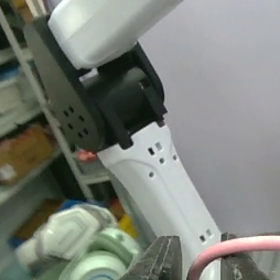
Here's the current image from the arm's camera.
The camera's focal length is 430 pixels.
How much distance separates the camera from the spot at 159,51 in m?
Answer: 0.709 metres
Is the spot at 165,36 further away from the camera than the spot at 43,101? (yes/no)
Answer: no
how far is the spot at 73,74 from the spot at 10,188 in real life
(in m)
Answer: 2.071 metres
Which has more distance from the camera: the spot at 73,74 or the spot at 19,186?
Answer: the spot at 19,186
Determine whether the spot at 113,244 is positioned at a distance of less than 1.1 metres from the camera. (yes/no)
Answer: yes
